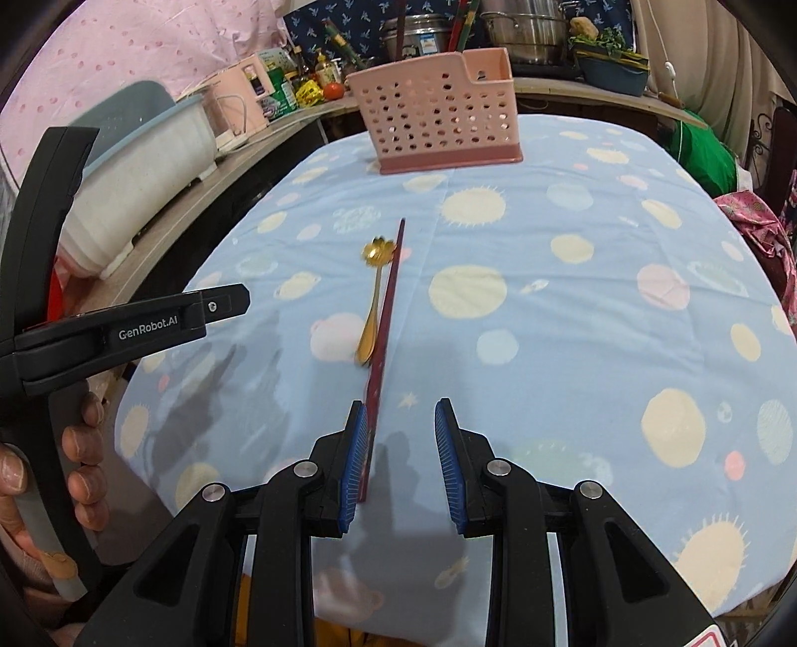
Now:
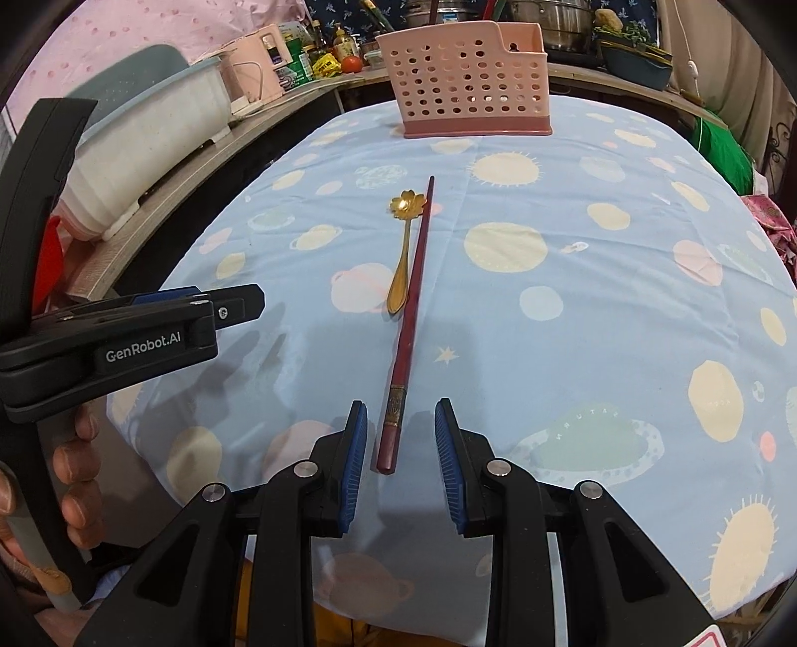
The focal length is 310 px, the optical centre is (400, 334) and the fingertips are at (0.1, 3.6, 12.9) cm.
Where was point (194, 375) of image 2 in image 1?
[192, 411]
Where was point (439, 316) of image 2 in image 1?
[403, 364]
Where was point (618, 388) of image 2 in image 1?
[568, 424]
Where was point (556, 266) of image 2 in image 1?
[515, 308]
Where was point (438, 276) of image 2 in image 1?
[403, 325]
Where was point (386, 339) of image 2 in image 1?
[357, 386]
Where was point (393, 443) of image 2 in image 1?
[364, 480]
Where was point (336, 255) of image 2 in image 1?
[315, 304]
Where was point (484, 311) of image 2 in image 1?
[444, 358]
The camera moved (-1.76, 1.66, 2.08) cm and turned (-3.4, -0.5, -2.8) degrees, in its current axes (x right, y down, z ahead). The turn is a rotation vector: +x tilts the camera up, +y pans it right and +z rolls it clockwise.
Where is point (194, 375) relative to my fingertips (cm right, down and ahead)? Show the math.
In image 1: (192, 411)
Lens distortion: too large to triangulate
Depth ≈ 18.6 cm
Right of the camera ≈ -14.9 cm
Down from the camera ≈ 3.0 cm
From the fingertips = (right, down, depth) - fingertips = (-14.9, 3.0, 18.6) - (0.1, 3.6, 12.9) = (-15.0, -0.6, 5.7) cm
Would the fingertips close on that exact spot? no
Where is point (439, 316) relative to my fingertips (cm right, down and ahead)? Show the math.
In image 1: (403, 364)
Lens distortion: small
Corrected for the turn = (403, 364) rotated by (3.4, 0.5, 2.8) degrees = (405, 346)
Disparity in x = 405 - 439 = -34 px
Pixels from centre = 405 - 400 = 5 px
Depth = (focal length * move right - pixels from centre * move ahead) / disparity = (310 * (-1.76) - 5 * 2.08) / (-34) = (-545.6 - 10.4) / (-34) = -556 / (-34) = 16.4 cm
Right of the camera = (x - centre x) * depth / focal length = (439 - 400) * 16.4 / 310 = 2.1 cm
Down from the camera = (y - centre y) * depth / focal length = (316 - 334) * 16.4 / 310 = -1.0 cm
From the fingertips = (right, down, depth) - fingertips = (2.1, -1.0, 16.4) - (0.1, 3.6, 12.9) = (2.0, -4.6, 3.5) cm
Would the fingertips close on that exact spot? no
